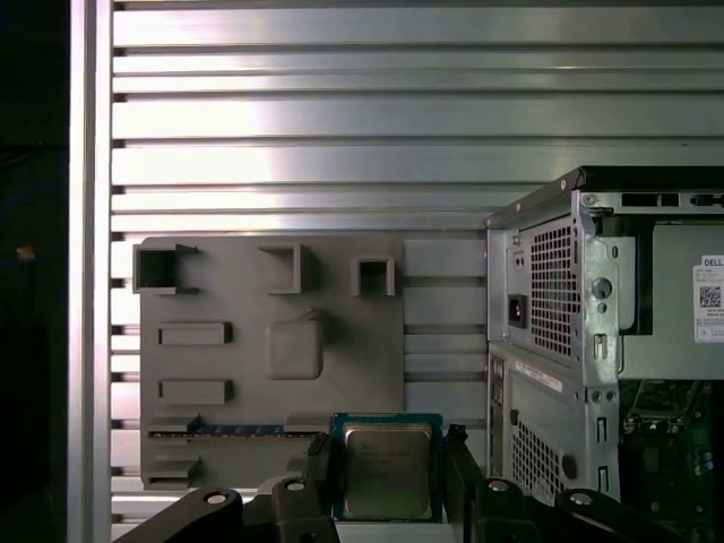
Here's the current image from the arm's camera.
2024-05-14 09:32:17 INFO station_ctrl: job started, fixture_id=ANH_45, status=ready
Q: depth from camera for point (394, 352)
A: 37.1 cm.
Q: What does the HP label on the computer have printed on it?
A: The label says DELL, not HP.
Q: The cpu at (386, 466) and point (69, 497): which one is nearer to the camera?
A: The cpu at (386, 466).
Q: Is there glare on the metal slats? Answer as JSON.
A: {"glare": true}
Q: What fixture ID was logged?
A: ANH_45
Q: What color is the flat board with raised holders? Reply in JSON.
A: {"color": "gray"}
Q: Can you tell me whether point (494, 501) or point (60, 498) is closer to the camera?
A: Point (494, 501).
